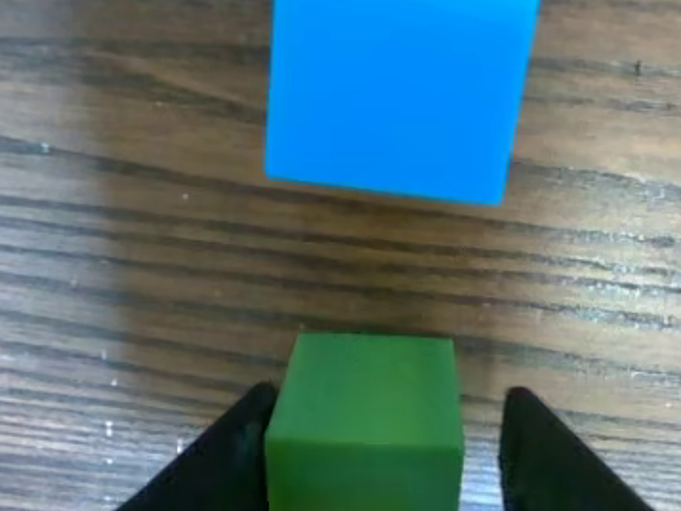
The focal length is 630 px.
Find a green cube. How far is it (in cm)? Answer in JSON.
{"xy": [361, 447], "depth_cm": 7.9}
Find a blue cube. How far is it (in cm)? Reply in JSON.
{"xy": [405, 61], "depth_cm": 6.2}
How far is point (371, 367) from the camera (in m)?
0.093
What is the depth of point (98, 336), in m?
0.106
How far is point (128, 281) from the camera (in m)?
0.102
